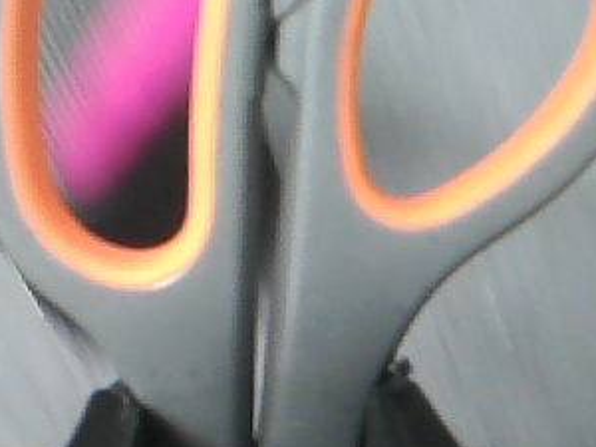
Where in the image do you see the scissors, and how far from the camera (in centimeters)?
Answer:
<269, 197>, 12.0 centimetres
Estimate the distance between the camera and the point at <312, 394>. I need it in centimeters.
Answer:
11.5 centimetres
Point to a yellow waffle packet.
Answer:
There isn't a yellow waffle packet in this view.
